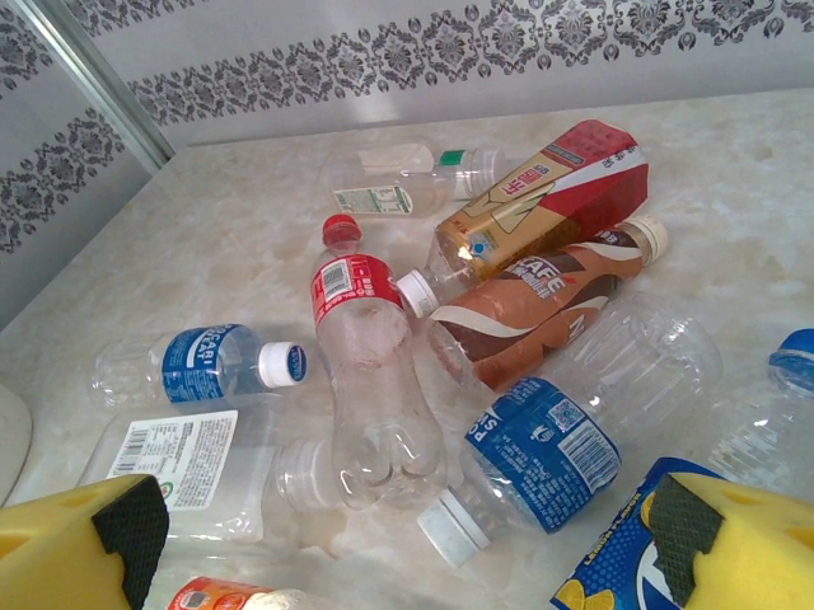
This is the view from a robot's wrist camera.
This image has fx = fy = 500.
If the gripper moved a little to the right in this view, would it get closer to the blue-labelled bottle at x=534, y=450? Yes
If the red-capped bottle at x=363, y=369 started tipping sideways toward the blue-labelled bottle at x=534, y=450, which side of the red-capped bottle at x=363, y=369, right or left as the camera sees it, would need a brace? Right
